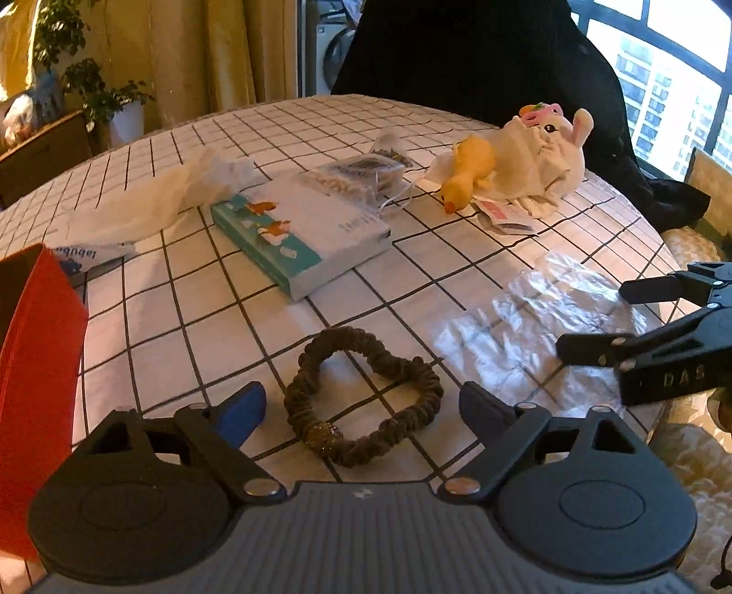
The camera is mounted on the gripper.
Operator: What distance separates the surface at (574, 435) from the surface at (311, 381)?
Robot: 0.110m.
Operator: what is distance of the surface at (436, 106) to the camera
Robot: 0.587m.
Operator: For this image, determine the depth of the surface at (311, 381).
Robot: 0.151m.
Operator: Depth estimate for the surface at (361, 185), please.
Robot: 0.252m.
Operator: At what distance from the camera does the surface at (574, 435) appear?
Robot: 0.074m.
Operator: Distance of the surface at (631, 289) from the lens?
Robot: 0.205m.
